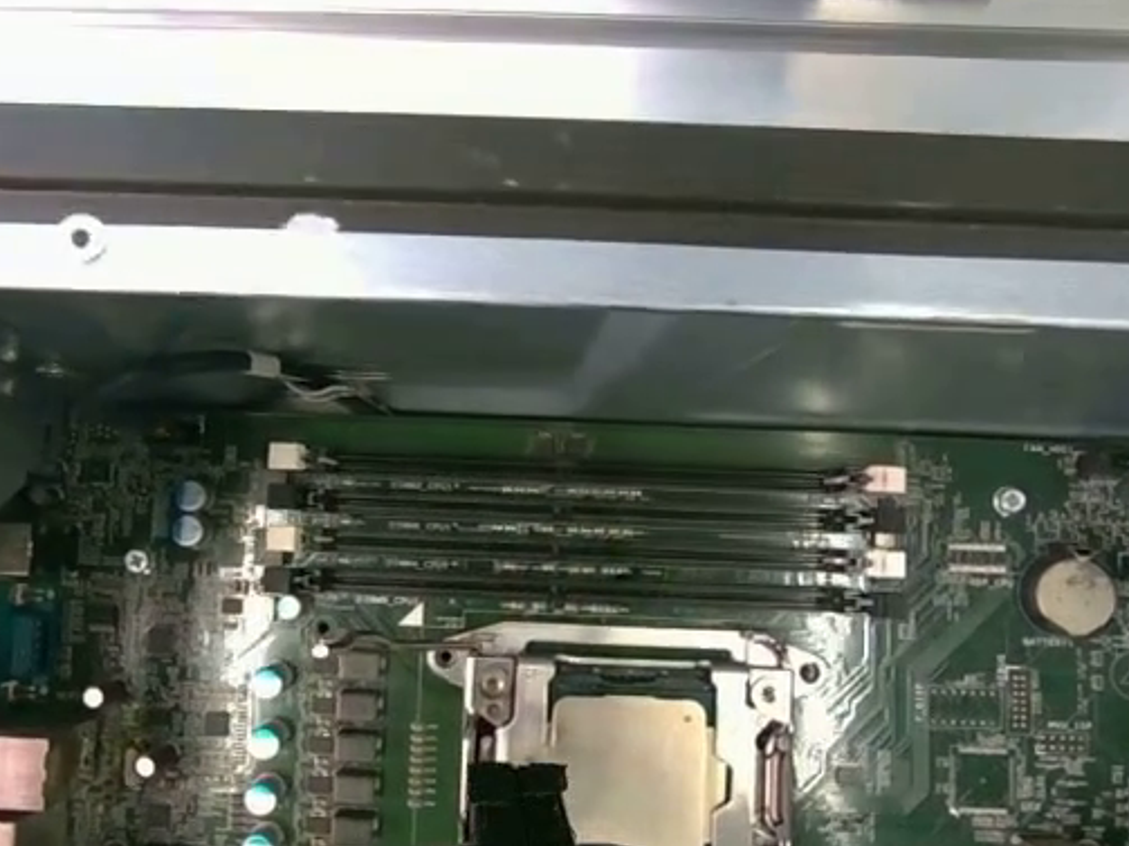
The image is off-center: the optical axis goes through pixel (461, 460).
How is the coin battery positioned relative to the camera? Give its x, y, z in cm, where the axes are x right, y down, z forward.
(15.5, 3.4, 22.4)
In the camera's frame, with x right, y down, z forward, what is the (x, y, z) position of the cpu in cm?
(4.3, 7.6, 22.0)
